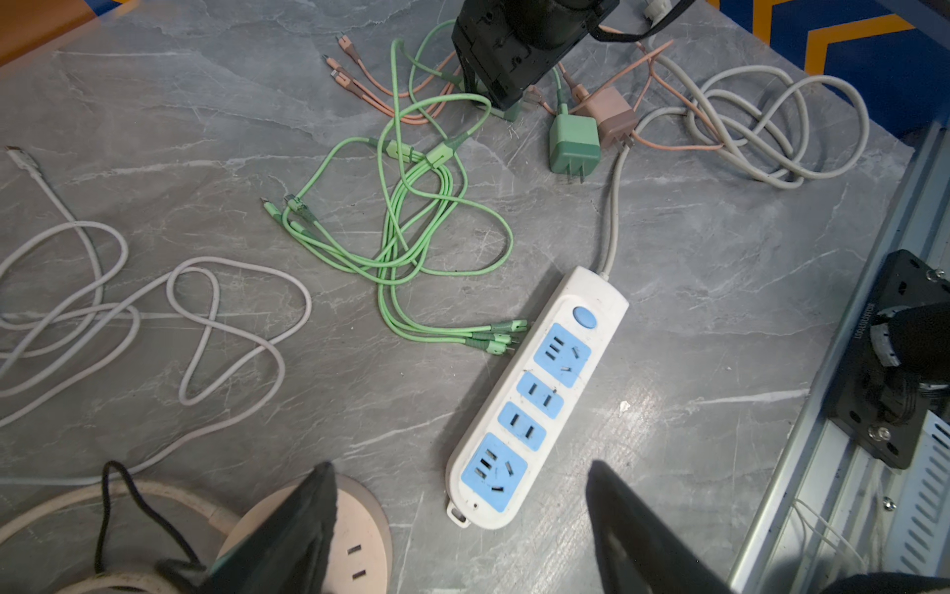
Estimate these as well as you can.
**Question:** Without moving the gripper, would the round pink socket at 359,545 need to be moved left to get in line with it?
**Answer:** no

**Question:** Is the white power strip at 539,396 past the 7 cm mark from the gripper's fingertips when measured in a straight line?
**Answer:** yes

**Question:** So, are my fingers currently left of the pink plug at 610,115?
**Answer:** yes

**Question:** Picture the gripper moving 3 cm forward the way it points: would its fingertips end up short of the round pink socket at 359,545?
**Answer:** yes

